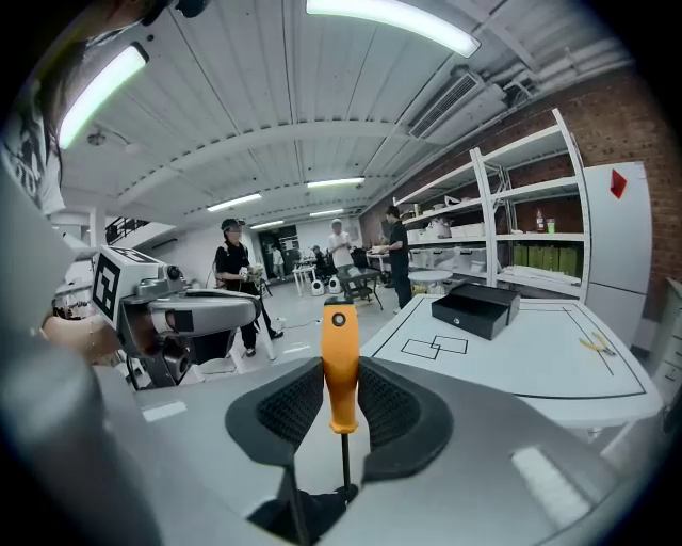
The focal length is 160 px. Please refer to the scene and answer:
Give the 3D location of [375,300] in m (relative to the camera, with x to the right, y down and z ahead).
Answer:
(0.698, 0.457, 3.150)

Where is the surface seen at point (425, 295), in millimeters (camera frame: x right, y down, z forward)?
(443, 97, 779)

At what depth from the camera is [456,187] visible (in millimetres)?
2163

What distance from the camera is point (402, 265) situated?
2.118 metres

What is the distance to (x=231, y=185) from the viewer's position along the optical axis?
2807 mm

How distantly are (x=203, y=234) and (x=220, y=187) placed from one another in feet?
8.904

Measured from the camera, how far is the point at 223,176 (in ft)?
7.851

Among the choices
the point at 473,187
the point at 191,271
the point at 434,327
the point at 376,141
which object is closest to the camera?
the point at 434,327

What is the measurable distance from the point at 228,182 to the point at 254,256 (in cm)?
312.2

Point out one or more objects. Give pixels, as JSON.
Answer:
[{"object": "orange-handled screwdriver", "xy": [341, 343]}]

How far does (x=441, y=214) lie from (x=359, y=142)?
1898 mm

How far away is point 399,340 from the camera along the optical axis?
471mm

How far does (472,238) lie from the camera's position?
5.278ft

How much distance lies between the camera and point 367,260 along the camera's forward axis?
5.446 meters

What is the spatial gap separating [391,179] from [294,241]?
3.799 meters

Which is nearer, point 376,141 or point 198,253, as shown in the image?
point 376,141

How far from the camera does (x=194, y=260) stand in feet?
14.391
